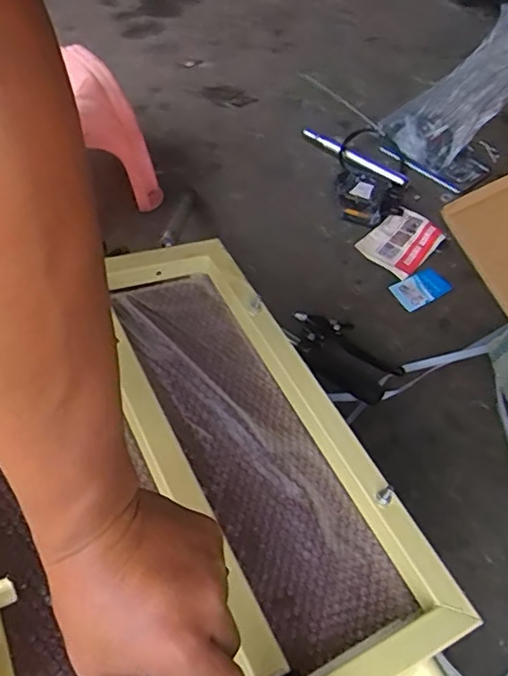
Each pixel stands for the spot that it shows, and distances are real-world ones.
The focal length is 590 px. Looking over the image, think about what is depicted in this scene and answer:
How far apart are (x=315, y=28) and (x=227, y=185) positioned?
0.524m

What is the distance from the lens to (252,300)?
0.611 metres

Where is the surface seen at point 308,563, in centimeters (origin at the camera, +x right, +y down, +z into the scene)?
(4.2, 17.5, 45.9)

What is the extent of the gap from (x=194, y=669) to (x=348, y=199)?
0.849m

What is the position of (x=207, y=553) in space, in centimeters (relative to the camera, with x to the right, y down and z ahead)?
(-2.4, 11.3, 31.1)

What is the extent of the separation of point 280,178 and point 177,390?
2.142 feet

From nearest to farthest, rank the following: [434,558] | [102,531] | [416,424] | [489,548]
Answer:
[102,531] → [434,558] → [489,548] → [416,424]

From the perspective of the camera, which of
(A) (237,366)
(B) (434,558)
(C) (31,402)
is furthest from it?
(A) (237,366)

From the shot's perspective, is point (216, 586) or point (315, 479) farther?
point (315, 479)

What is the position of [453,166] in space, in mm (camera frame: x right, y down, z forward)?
(370, -320, 1077)

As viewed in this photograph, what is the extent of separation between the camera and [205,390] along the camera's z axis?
1.741 ft

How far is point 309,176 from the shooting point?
3.538 feet

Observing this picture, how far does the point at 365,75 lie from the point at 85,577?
128.2 cm

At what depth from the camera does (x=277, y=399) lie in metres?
0.566

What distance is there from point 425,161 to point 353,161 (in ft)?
0.449

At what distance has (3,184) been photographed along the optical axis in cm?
16.1

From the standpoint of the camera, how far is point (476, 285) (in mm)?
911

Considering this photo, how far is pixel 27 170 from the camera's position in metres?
0.162

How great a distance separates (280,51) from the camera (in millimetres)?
1329

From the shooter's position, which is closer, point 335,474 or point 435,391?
point 335,474

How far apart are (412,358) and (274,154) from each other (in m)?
0.519

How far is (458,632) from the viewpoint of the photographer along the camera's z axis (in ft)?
1.395

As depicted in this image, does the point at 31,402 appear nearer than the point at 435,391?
Yes
